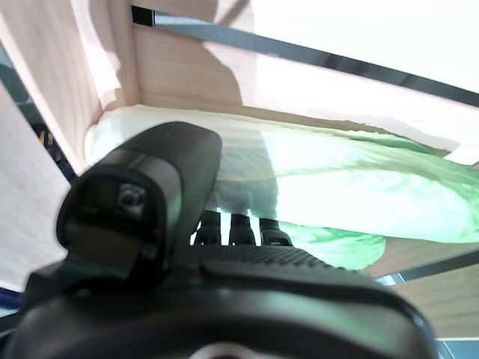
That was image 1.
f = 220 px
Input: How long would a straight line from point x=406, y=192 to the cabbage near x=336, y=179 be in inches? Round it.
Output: The segment joining point x=406, y=192 and the cabbage near x=336, y=179 has a length of 2 in.
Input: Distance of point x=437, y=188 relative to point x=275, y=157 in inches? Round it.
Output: As the crow flies, point x=275, y=157 to point x=437, y=188 is 4 in.
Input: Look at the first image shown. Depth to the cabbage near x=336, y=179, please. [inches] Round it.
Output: Relative to the camera, the cabbage near x=336, y=179 sits at a depth of 6 in.
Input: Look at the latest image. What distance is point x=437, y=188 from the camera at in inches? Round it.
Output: In camera coordinates, point x=437, y=188 has a depth of 6 in.
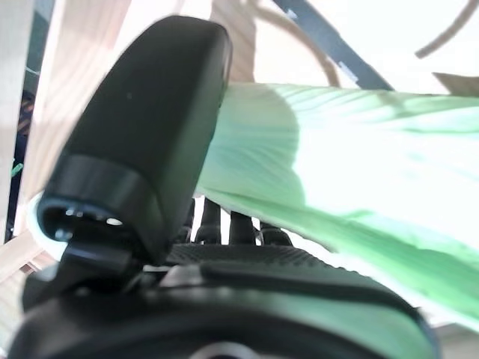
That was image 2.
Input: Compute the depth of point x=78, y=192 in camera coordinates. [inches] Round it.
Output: The camera sees point x=78, y=192 at a depth of 2 in.
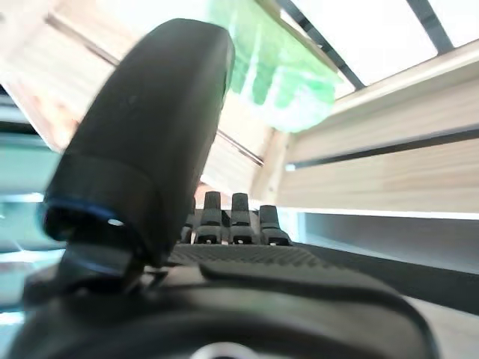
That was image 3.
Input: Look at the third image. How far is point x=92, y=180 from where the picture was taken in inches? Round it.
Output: Looking through the camera, point x=92, y=180 is about 2 in away.
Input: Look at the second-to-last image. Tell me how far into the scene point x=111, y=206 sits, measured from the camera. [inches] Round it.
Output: Point x=111, y=206 sits 2 in from the camera.
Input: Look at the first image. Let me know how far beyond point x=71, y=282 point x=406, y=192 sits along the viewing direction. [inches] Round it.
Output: The depth of point x=406, y=192 exceeds that of point x=71, y=282 by 4 in.
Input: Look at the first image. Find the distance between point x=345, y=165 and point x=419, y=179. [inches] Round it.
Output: Straight-line distance, point x=345, y=165 to point x=419, y=179: 2 in.
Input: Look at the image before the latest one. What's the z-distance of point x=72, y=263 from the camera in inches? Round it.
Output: Along the camera's viewing axis, point x=72, y=263 is 2 in out.
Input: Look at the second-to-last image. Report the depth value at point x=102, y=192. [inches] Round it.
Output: Looking through the camera, point x=102, y=192 is about 2 in away.
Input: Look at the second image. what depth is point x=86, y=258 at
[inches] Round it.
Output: Point x=86, y=258 lies at roughly 2 in from the camera.
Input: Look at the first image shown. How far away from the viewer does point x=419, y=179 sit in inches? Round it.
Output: Point x=419, y=179 is at a depth of 6 in.
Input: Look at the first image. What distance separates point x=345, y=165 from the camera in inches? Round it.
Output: The estimated depth of point x=345, y=165 from the camera is 6 in.
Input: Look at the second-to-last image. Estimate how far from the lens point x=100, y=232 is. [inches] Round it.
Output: The distance from the camera to point x=100, y=232 is 2 in.
